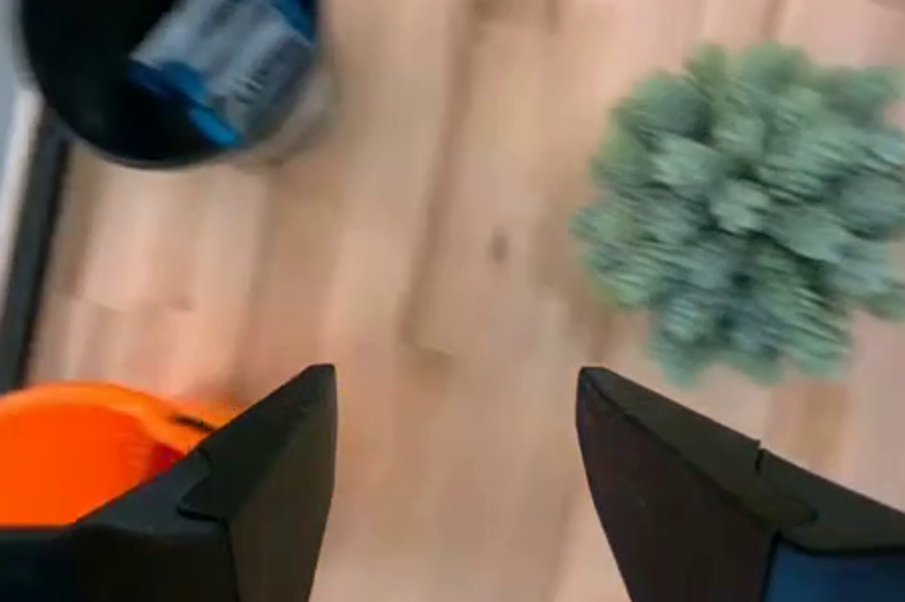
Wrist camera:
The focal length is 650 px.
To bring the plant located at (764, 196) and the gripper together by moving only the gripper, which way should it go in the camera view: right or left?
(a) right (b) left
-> (a)
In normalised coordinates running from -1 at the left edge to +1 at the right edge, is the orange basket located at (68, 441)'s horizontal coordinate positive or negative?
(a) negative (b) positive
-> (a)
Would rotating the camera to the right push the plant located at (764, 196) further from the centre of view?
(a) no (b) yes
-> (a)
